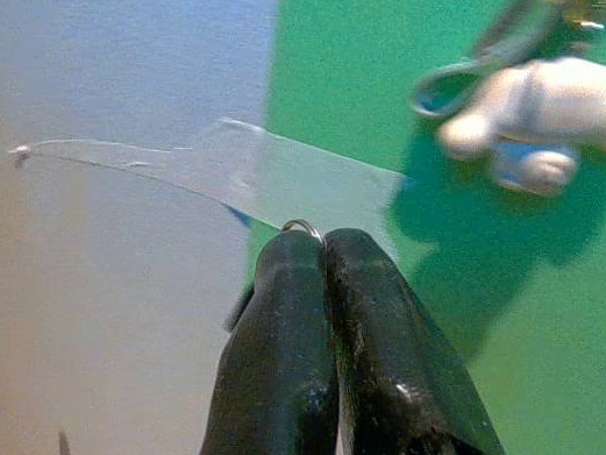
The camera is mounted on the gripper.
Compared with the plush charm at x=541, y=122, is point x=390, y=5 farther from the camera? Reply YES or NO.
YES
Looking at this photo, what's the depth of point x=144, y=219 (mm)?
264 millimetres
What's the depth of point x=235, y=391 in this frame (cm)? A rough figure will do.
6 centimetres
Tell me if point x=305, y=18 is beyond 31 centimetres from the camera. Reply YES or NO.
NO
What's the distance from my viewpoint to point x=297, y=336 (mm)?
63 millimetres
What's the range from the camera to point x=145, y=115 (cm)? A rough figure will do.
23 centimetres
